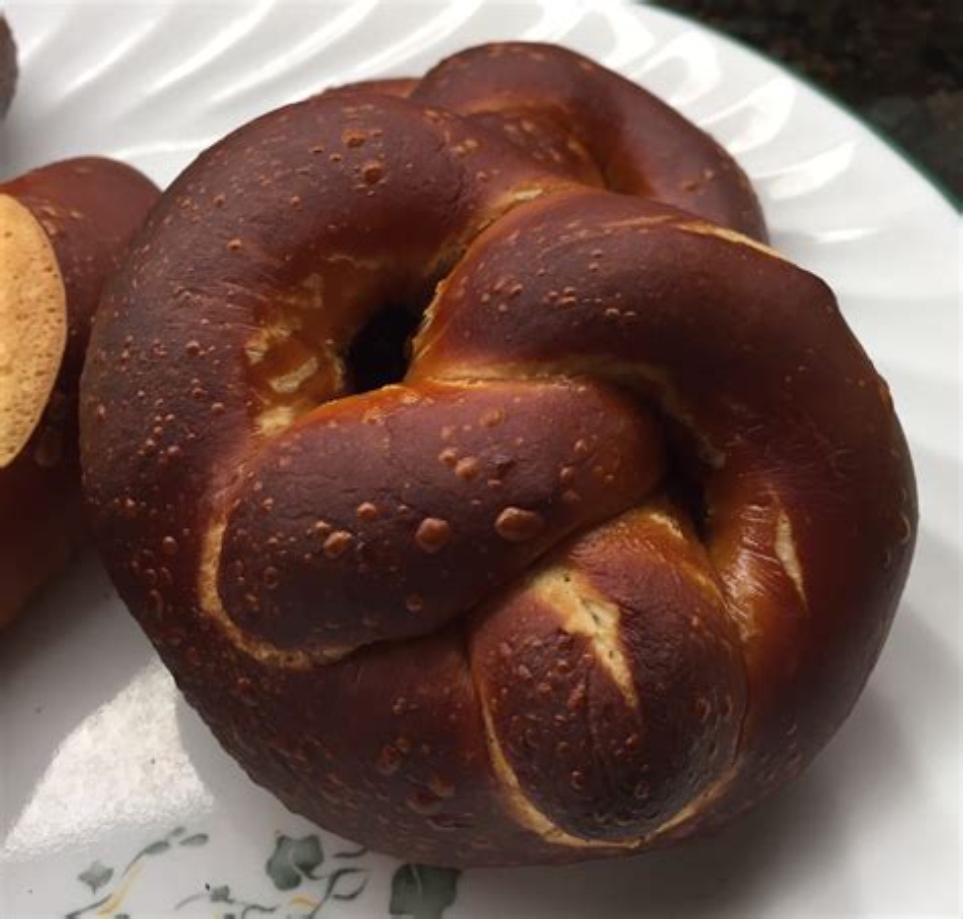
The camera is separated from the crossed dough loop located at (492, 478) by 213 millimeters.
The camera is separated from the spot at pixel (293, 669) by 223 millimeters.
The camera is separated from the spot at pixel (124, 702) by 266 millimeters.
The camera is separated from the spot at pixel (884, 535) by 231 millimeters.
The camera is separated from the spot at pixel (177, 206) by 240 millimeters.
